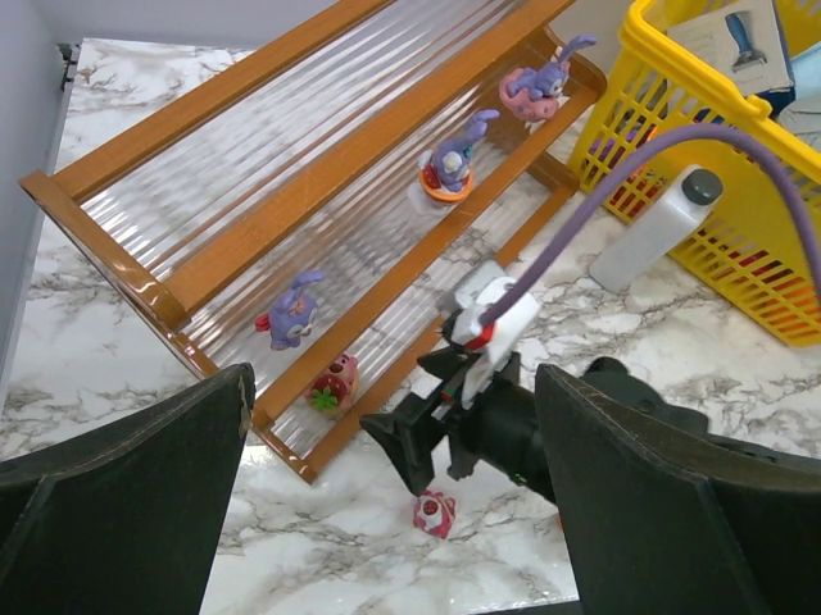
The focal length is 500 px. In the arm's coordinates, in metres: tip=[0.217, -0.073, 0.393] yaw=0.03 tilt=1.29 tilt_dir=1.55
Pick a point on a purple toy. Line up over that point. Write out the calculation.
Purple toy: pixel (293, 311)
Spot straight below the gripper: (342, 485)
Offset right in the image ≈ -0.045 m
Offset up in the image ≈ 0.092 m
Image right, in the arm's axes = (cos(yaw), sin(yaw)) = (cos(0.03), sin(0.03)) = (1.000, 0.030)
Image up, in the arm's axes = (-sin(yaw), cos(yaw)) = (-0.030, 1.000)
Move = offset right × image right + offset up × image up = -0.045 × (1.000, 0.030) + 0.092 × (-0.030, 1.000) = (-0.048, 0.091) m
Goal = tip + move = (0.217, -0.073) + (-0.048, 0.091) = (0.169, 0.018) m
Length of the move = √((-0.048)² + 0.091²) = 0.103 m
Already lined up (within 0.02 m)? 0.103 ≥ 0.02, so no
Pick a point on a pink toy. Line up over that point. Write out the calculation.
Pink toy: pixel (434, 511)
Spot straight below the gripper: (342, 485)
Offset right in the image ≈ 0.087 m
Offset up in the image ≈ -0.025 m
Image right, in the arm's axes = (cos(yaw), sin(yaw)) = (cos(0.03), sin(0.03)) = (1.000, 0.030)
Image up, in the arm's axes = (-sin(yaw), cos(yaw)) = (-0.030, 1.000)
Move = offset right × image right + offset up × image up = 0.087 × (1.000, 0.030) + (-0.025) × (-0.030, 1.000) = (0.088, -0.022) m
Goal = tip + move = (0.217, -0.073) + (0.088, -0.022) = (0.305, -0.095) m
Length of the move = √(0.088² + (-0.022)²) = 0.091 m
Already lined up (within 0.02 m)? 0.091 ≥ 0.02, so no
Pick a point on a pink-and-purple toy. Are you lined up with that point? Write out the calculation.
Pink-and-purple toy: pixel (538, 85)
Spot straight below the gripper: (342, 485)
Offset right in the image ≈ 0.156 m
Offset up in the image ≈ 0.343 m
Image right, in the arm's axes = (cos(yaw), sin(yaw)) = (cos(0.03), sin(0.03)) = (1.000, 0.030)
Image up, in the arm's axes = (-sin(yaw), cos(yaw)) = (-0.030, 1.000)
Move = offset right × image right + offset up × image up = 0.156 × (1.000, 0.030) + 0.343 × (-0.030, 1.000) = (0.146, 0.348) m
Goal = tip + move = (0.217, -0.073) + (0.146, 0.348) = (0.363, 0.275) m
Length of the move = √(0.146² + 0.348²) = 0.377 m
Lined up (within 0.02 m)? 0.377 ≥ 0.02, so no
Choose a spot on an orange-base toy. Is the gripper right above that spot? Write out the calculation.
Orange-base toy: pixel (452, 160)
Spot straight below the gripper: (342, 485)
Offset right in the image ≈ 0.063 m
Offset up in the image ≈ 0.217 m
Image right, in the arm's axes = (cos(yaw), sin(yaw)) = (cos(0.03), sin(0.03)) = (1.000, 0.030)
Image up, in the arm's axes = (-sin(yaw), cos(yaw)) = (-0.030, 1.000)
Move = offset right × image right + offset up × image up = 0.063 × (1.000, 0.030) + 0.217 × (-0.030, 1.000) = (0.056, 0.219) m
Goal = tip + move = (0.217, -0.073) + (0.056, 0.219) = (0.273, 0.146) m
Length of the move = √(0.056² + 0.219²) = 0.226 m
Lined up (within 0.02 m)? 0.226 ≥ 0.02, so no
